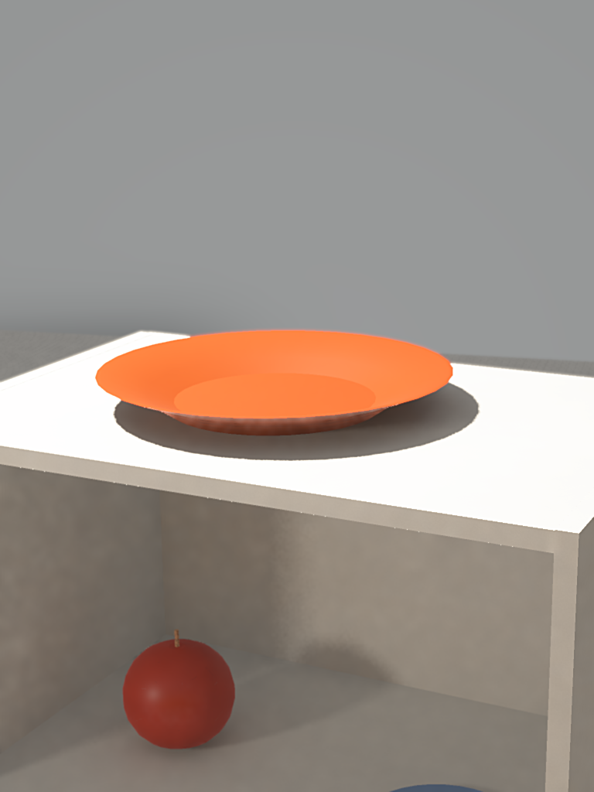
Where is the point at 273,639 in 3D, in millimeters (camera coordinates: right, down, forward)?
(-16, 163, 938)

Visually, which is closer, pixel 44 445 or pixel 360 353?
pixel 44 445

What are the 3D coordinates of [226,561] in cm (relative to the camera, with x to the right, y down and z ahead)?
(-4.8, 11.1, 94.0)

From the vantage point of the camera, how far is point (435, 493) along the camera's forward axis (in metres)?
0.61

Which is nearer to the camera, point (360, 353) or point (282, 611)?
point (360, 353)

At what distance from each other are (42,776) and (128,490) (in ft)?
0.65

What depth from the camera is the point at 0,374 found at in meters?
5.13

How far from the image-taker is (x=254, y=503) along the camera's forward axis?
2.057 ft

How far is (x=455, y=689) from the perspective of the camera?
0.88 metres

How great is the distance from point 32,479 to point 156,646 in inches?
4.83

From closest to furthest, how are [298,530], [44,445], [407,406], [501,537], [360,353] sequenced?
[501,537], [44,445], [407,406], [360,353], [298,530]

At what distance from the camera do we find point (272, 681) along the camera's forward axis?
90.7 centimetres

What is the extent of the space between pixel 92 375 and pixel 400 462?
0.24 m

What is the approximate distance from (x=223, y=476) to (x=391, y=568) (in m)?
0.27

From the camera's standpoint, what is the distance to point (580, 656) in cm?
58.3

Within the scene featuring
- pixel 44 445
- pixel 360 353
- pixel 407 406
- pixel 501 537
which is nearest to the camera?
pixel 501 537

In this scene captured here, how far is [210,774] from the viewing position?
2.615ft

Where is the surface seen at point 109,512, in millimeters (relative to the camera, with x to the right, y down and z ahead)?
(-121, 75, 899)

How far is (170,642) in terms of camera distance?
0.83 m

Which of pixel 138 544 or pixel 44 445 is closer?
pixel 44 445

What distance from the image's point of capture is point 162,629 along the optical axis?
0.97 meters

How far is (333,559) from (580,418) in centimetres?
23.9

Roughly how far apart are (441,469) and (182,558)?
356 millimetres
